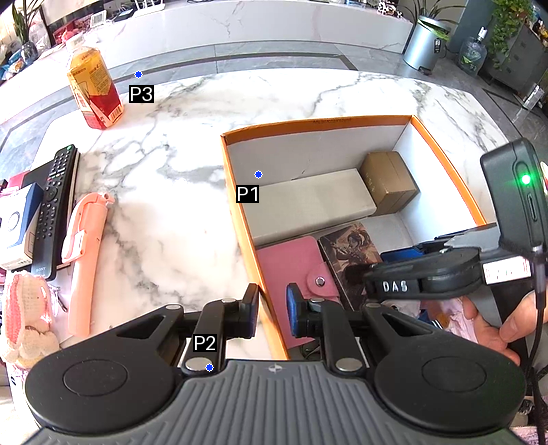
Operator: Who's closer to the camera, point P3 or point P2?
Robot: Point P2 is nearer the lens.
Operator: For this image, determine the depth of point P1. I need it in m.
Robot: I'd estimate 0.257m.
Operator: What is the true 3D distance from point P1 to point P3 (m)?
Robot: 1.383m or so.
